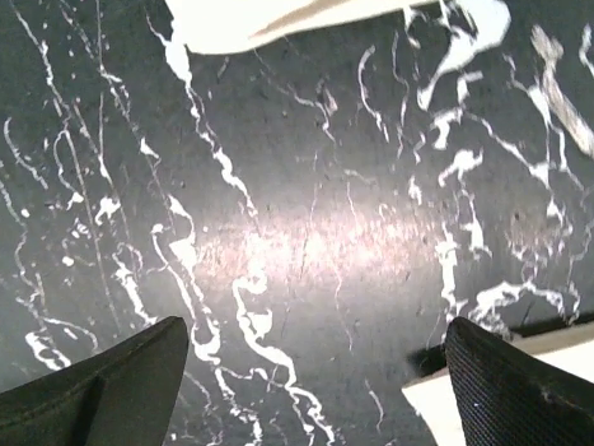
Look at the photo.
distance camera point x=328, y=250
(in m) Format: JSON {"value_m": 0.265}
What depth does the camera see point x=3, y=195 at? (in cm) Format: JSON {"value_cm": 29.6}
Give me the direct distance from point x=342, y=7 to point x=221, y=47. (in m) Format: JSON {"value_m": 0.053}
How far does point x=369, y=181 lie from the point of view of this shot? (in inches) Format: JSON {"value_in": 9.4}
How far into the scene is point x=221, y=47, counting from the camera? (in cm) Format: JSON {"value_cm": 21.4}
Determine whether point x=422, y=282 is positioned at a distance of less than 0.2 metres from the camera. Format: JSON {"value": false}
